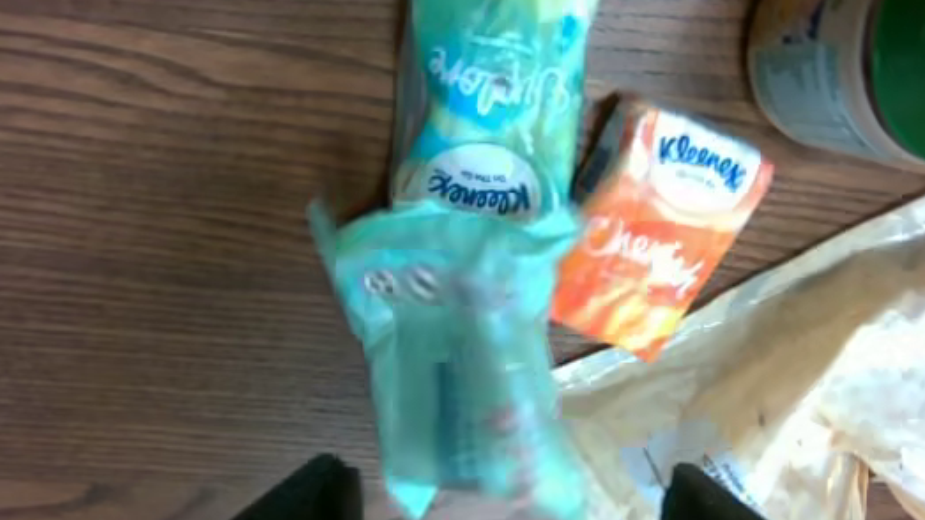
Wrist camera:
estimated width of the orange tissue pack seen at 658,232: 5 cm.
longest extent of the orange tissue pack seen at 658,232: 7 cm.
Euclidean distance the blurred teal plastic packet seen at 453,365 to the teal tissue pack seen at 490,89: 7 cm.
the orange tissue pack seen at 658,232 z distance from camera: 17 cm.
